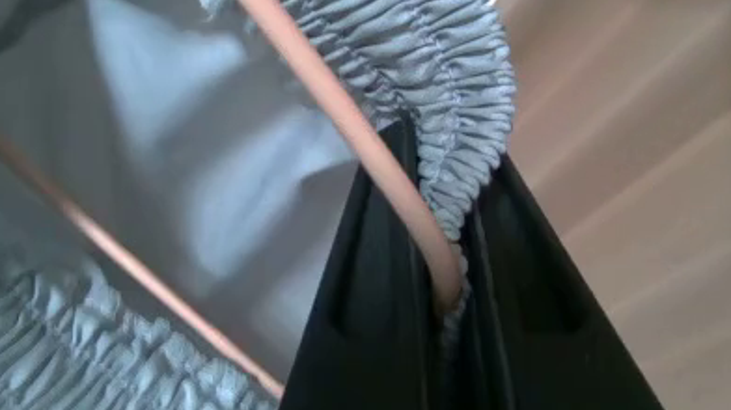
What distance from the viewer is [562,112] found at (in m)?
0.716

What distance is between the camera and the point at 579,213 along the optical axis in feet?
2.515

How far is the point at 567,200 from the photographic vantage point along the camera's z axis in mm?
767

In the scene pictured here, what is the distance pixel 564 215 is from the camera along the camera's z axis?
0.781 meters

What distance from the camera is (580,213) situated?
0.764 metres
